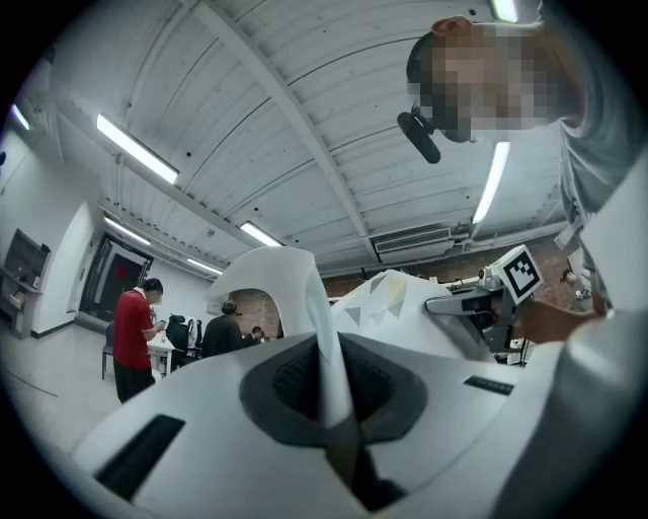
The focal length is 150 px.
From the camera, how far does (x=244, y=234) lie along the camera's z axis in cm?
265.2

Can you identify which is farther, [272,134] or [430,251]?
[430,251]

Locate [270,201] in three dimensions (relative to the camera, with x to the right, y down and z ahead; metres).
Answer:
(-0.783, -0.797, 2.040)

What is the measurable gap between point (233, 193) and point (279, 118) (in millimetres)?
1219

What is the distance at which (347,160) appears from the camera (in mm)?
1489

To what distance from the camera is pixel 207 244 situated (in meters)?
3.086

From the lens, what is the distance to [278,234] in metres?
2.805

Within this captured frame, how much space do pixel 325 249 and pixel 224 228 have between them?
1966mm

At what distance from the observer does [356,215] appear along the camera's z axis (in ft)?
6.540

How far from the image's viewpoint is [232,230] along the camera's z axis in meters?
2.428

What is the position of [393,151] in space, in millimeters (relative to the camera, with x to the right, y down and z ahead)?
(709, -1111, 1345)

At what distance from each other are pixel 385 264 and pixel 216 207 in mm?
3312

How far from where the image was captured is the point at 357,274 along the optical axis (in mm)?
3389

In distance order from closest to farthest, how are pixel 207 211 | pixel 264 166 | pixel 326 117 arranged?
pixel 326 117
pixel 264 166
pixel 207 211

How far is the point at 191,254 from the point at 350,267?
406.3 cm

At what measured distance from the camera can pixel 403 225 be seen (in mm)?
2347

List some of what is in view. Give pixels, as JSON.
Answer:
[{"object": "red shirt", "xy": [132, 335]}]

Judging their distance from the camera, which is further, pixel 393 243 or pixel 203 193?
pixel 393 243
